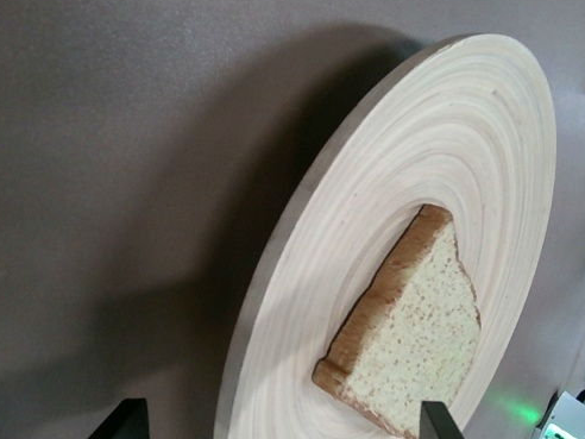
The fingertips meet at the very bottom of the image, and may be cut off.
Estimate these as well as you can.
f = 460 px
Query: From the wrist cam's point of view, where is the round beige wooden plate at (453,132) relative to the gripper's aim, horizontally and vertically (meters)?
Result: You'd go 0.084 m right and 0.119 m up.
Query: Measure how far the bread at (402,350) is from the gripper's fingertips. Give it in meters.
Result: The fingertips are 0.117 m from the bread at (402,350).
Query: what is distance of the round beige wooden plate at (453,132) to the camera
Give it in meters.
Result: It's roughly 0.242 m from the lens.
